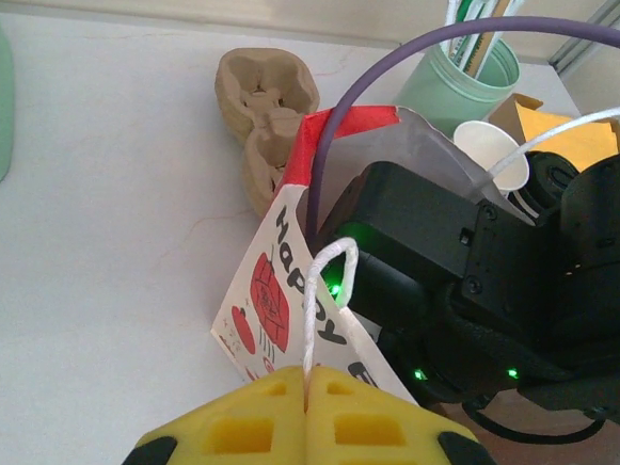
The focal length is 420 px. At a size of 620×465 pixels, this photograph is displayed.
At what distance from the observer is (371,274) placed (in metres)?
0.172

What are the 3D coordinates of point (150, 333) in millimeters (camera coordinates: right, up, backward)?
(-146, -93, -380)

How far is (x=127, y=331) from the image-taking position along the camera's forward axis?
375mm

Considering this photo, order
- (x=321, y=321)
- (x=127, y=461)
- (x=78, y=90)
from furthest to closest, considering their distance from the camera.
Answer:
(x=78, y=90), (x=321, y=321), (x=127, y=461)

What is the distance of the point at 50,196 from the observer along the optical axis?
407mm

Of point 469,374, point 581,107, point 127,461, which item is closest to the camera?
point 127,461

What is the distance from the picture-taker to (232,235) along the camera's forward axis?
45.0 cm

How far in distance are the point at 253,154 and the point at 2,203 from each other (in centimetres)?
24.4

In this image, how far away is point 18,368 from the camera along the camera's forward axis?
0.336 meters

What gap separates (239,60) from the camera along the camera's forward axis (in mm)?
462

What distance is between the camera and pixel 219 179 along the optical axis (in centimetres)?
47.5

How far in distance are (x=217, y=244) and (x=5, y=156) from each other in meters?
0.218

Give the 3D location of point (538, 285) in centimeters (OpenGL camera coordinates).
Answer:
(9.1, -2.1, -16.7)

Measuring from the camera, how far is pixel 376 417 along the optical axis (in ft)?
0.233

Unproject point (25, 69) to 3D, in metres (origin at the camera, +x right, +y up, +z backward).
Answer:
(-0.321, 0.184, -0.462)

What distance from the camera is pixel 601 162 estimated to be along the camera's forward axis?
0.509 ft

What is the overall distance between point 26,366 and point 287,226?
0.295m

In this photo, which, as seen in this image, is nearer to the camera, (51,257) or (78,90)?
(51,257)

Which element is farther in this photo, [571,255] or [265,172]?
[265,172]

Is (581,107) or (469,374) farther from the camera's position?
(581,107)

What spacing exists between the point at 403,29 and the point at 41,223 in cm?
61.4

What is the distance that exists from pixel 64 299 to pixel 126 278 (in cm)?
5.5

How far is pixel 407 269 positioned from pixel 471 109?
374mm
